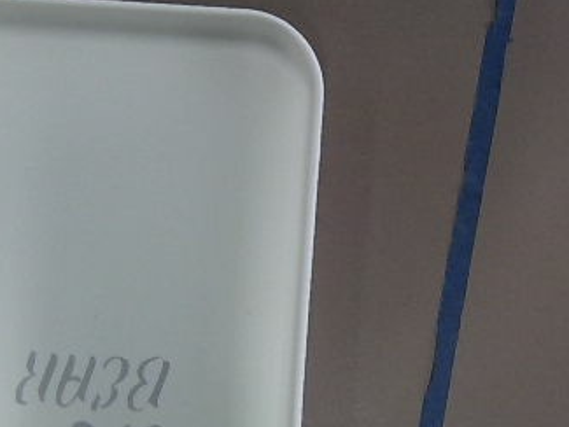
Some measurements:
Can you tell how far point (326, 384) is from the camera? Use mm. Tell me briefly.
The scene depth at point (326, 384) is 349 millimeters.

Along the viewing direction, how far away is point (422, 23)? Use mm. Tell me briefly.
The camera is separated from point (422, 23) by 337 millimeters.

Point (433, 394) is how far from the camera? Use mm. Answer in a sentence.
From the viewpoint of this photo, point (433, 394) is 348 millimeters away.

Give an estimate of the distance between point (359, 308) and point (282, 56). Use mm. Tell me briefly.
The distance separating point (359, 308) and point (282, 56) is roughly 112 millimeters.

In this picture, how far from the camera is point (128, 198)? Use mm. Tell me briefly.
The scene depth at point (128, 198) is 347 millimeters.

From this vantage point, how far off is point (359, 308)? Use mm. Answer in a sentence.
The estimated depth of point (359, 308) from the camera is 346 millimeters.

